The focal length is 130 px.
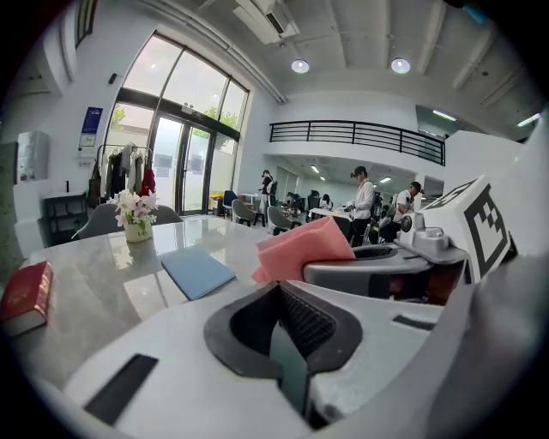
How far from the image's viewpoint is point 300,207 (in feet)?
18.470

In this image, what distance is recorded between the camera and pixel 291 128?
4.218 metres

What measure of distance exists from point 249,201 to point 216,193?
1.056m

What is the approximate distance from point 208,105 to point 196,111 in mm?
495

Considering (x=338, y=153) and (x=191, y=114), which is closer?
(x=191, y=114)

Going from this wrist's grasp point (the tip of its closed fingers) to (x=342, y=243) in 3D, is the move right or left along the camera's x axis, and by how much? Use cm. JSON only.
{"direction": "right", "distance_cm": 5.4}

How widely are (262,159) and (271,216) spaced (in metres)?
3.906

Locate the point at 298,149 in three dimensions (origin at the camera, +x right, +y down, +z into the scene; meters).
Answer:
(0.820, -2.390, 4.138)

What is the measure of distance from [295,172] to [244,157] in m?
2.805

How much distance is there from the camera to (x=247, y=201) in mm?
4136

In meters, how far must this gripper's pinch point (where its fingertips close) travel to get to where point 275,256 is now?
0.022

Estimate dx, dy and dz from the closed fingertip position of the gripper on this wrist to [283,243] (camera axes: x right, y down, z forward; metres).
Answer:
(0.000, -0.029, 0.011)

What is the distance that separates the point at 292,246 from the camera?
0.388 ft

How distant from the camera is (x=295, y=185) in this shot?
6.056 meters

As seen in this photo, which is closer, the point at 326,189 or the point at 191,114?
the point at 191,114

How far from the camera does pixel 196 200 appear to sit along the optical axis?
3214mm

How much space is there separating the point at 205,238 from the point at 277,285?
0.580 meters

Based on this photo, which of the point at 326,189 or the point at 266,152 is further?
the point at 326,189

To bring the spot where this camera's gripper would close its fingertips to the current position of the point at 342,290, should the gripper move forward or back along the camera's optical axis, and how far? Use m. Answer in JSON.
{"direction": "back", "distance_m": 0.022}

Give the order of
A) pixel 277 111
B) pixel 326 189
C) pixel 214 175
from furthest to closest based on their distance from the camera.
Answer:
1. pixel 326 189
2. pixel 277 111
3. pixel 214 175

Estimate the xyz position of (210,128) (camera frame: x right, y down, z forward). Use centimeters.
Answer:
(-178.1, -249.1, 292.0)

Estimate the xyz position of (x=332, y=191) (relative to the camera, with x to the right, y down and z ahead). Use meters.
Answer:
(2.570, -1.206, 5.482)

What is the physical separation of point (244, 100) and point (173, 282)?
5.419m

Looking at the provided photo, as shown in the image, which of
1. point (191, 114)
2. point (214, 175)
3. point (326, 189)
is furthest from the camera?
point (326, 189)

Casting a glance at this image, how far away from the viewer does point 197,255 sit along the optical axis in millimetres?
417

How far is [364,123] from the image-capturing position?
2.945m

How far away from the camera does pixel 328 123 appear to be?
139.45 inches
